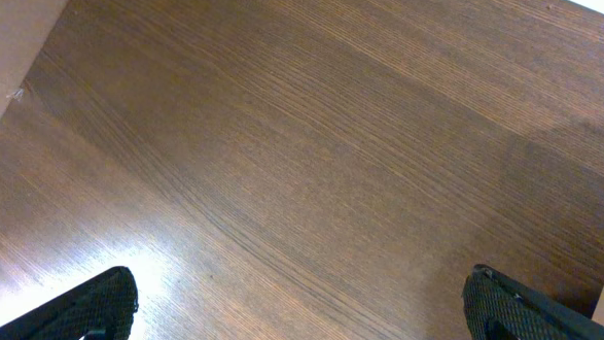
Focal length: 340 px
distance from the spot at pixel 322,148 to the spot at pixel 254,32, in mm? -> 174
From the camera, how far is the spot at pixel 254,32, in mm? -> 420
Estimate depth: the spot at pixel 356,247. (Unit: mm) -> 372
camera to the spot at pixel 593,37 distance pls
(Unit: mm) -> 338
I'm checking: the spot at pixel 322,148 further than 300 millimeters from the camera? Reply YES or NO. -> YES
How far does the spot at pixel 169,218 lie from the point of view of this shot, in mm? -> 423
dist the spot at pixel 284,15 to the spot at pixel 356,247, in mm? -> 293
